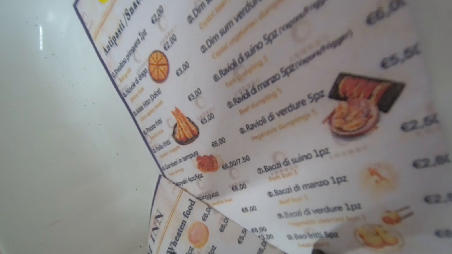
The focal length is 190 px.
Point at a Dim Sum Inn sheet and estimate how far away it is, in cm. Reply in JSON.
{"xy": [270, 82], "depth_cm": 7.4}
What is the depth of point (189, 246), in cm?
12.3
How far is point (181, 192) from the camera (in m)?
0.128
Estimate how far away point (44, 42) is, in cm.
13.7
